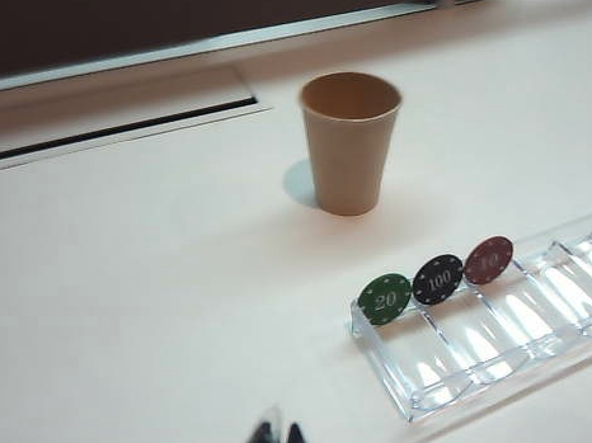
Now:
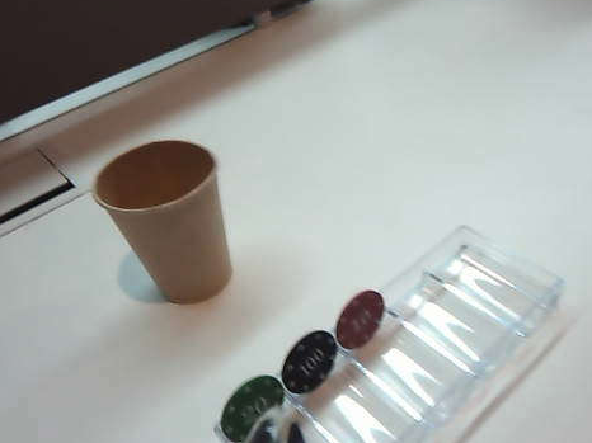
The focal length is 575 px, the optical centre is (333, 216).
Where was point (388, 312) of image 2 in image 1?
[514, 264]
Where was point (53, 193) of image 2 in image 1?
[241, 103]
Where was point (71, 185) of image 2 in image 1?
[255, 101]
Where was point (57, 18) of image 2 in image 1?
out of view
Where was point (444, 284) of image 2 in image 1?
[571, 256]
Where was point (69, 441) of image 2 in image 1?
[229, 283]
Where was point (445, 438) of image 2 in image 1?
[543, 371]
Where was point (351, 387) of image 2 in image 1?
[467, 311]
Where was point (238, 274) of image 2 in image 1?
[381, 204]
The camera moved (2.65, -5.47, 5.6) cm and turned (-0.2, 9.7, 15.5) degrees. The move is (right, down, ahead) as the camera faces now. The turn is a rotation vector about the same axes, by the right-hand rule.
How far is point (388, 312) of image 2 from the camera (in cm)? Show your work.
Same point in image 1: (514, 264)
Lens distortion: small
With the camera's turn undone = (514, 264) rotated by (0.2, -9.7, -15.5) degrees = (418, 225)
Shift in y = 225 − 312 = -87 px
Pixels from centre = 225 − 216 = 9 px
Depth = (focal length × move down − pixels from centre × move ahead) ÷ shift = (575 × (-5.47) − 9 × 5.6) ÷ (-87) = (-3145.25 − 50.4) ÷ (-87) = -3195.65 ÷ (-87) = 36.7 cm
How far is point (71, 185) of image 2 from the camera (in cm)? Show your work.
Same point in image 1: (255, 101)
Lens distortion: small
With the camera's turn undone = (255, 101) rotated by (0.2, -9.7, -15.5) degrees = (124, 134)
Shift in x = 124 − 71 = 53 px
Pixels from centre = 124 − 333 = -209 px
Depth = (focal length × move right − pixels from centre × move ahead) ÷ shift = (575 × 2.65 − (-209) × 5.6) ÷ 53 = (1523.75 − (-1170.4)) ÷ 53 = 2694.15 ÷ 53 = 50.8 cm
